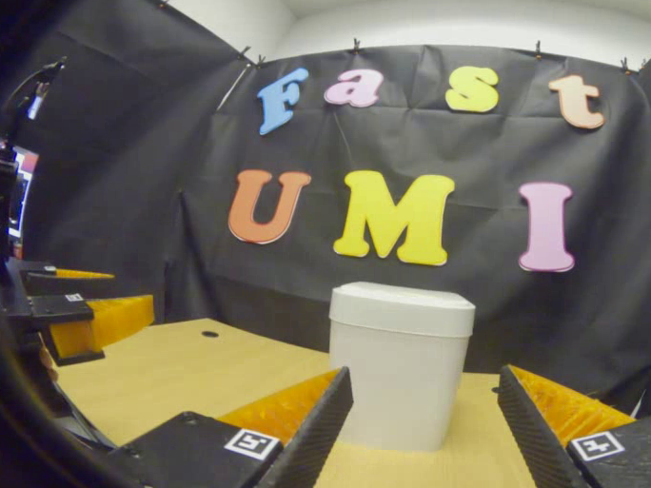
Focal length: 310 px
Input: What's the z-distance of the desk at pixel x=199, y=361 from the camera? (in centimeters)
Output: Somewhere near 70.7 centimeters.
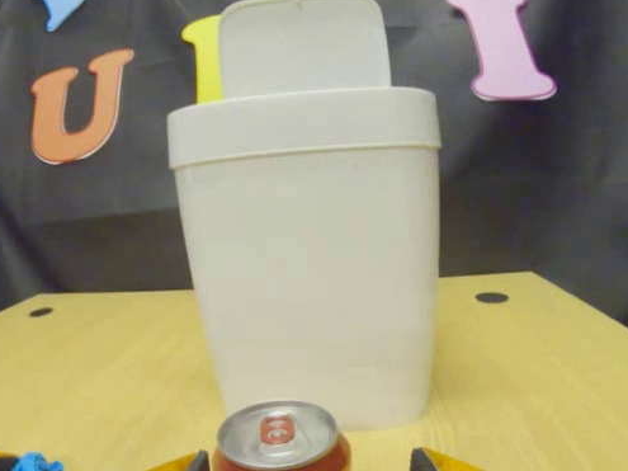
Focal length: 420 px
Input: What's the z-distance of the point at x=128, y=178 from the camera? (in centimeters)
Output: Somewhere near 81.0 centimeters.
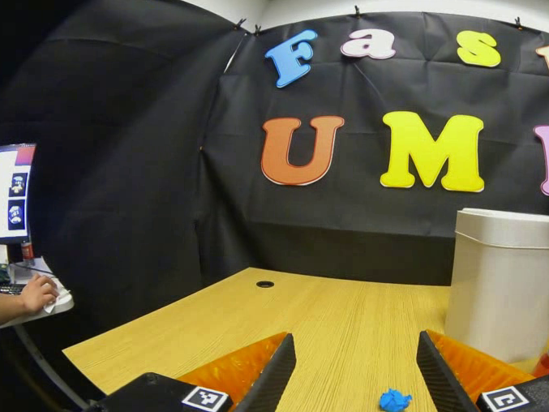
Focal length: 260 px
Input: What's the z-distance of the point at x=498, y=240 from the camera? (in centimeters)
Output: Somewhere near 22.3 centimeters.
